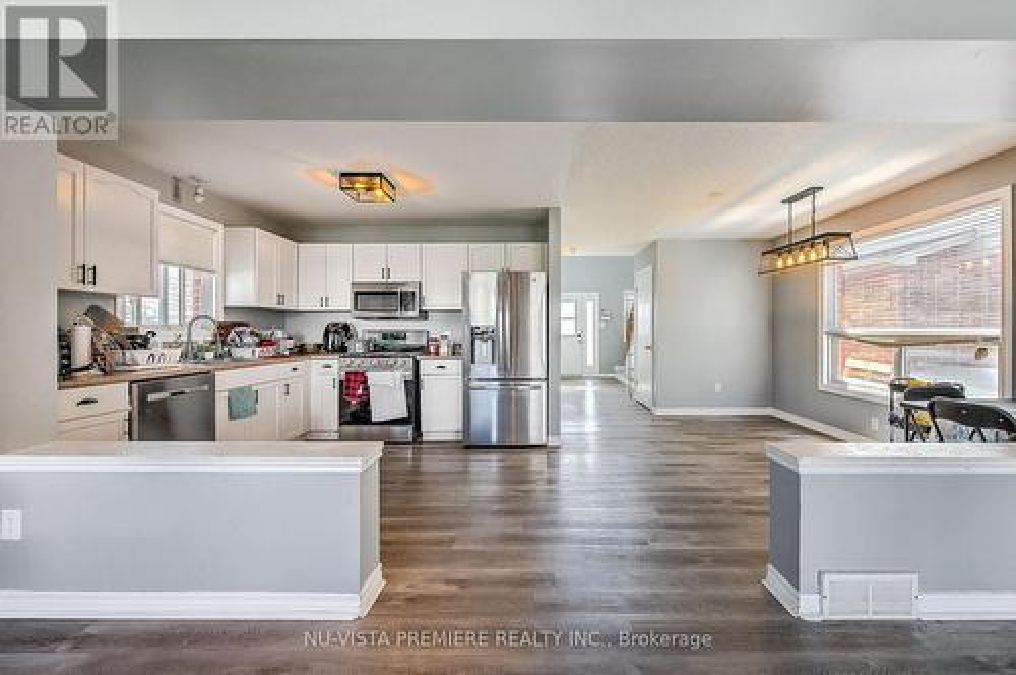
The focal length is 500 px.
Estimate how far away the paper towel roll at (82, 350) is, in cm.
273.4
